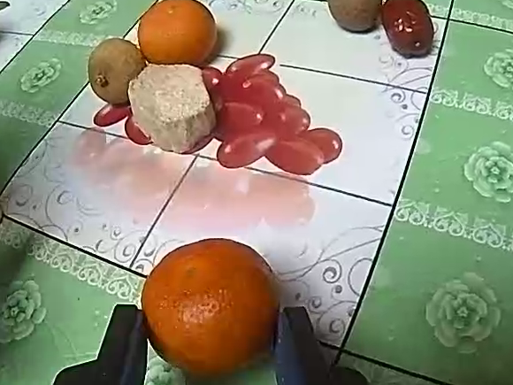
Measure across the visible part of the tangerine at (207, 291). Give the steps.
Actual size ~ 3.0 cm
Endpoints: (193, 242), (230, 372)
Apparent size = sqrt((230 - 193)**2 + (372 - 242)**2) = 135 px
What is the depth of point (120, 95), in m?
0.201
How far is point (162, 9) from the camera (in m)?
0.204
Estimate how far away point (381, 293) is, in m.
0.139
